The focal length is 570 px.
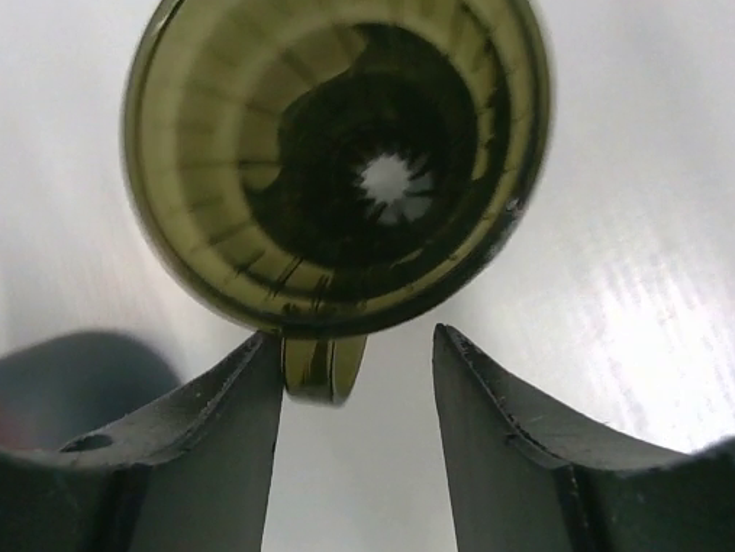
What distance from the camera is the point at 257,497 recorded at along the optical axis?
0.116 meters

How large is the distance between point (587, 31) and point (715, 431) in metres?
0.139

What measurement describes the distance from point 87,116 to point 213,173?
0.125 m

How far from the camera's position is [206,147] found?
154 millimetres

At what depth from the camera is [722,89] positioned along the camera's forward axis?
183 mm

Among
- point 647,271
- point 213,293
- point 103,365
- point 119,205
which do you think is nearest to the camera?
point 213,293

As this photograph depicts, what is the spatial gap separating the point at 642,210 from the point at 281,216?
11.9 cm

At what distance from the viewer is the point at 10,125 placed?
9.96 inches

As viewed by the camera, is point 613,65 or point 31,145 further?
point 31,145

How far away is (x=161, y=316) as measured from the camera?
0.231 meters

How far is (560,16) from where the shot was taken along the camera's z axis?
0.644 feet

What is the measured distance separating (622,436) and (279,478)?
6.39 inches

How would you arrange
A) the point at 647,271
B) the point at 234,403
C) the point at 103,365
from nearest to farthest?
the point at 234,403 → the point at 647,271 → the point at 103,365

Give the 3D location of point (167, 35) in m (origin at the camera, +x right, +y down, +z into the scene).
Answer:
(-0.051, -0.061, 0.143)

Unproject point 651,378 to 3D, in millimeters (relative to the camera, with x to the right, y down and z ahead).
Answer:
(94, 34, 186)

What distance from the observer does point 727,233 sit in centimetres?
18.2

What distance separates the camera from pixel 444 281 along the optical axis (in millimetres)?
132

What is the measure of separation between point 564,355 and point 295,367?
97 millimetres

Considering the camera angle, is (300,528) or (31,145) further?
(31,145)

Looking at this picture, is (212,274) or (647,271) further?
(647,271)

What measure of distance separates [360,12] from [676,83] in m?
0.111

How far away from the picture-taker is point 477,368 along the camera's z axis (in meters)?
0.112

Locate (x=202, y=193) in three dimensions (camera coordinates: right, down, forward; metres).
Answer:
(-0.045, -0.022, 0.153)
